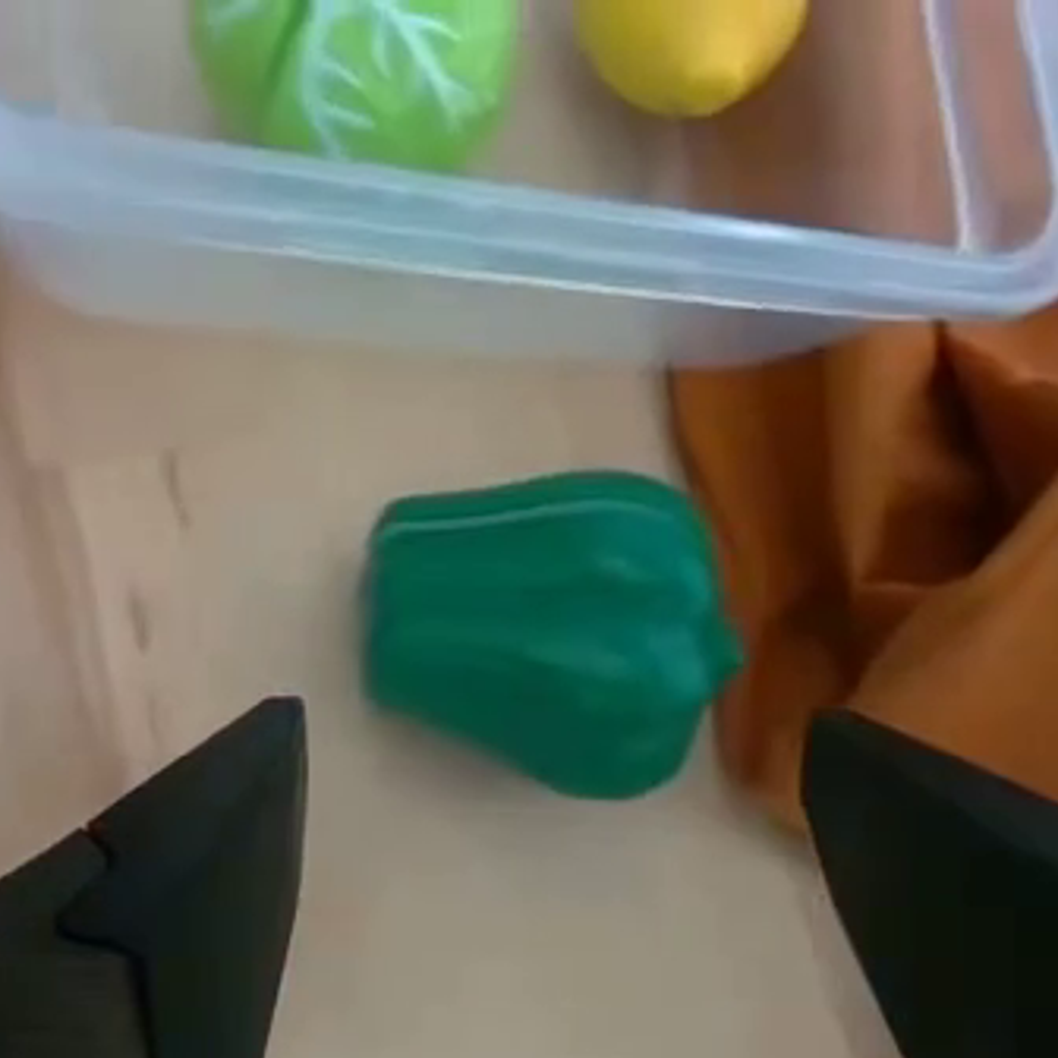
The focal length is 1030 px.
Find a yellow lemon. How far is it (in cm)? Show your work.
Pixel: (688, 51)
Edges: (590, 58), (779, 58)
Apparent span = 779 - 590 = 189 px
Real span ≈ 3.4 cm
Distance from the camera = focal length · real span / apparent span = 1030 · 3.4 / 189 = 18.5 cm
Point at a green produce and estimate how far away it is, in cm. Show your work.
Pixel: (546, 643)
Edges: (366, 636), (735, 636)
Apparent span = 735 - 366 = 369 px
Real span ≈ 5.3 cm
Distance from the camera = focal length · real span / apparent span = 1030 · 5.3 / 369 = 14.8 cm
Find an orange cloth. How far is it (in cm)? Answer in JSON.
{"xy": [1037, 505], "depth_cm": 14.6}
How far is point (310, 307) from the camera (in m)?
0.17
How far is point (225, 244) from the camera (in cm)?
10.9
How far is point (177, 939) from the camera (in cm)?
6.6
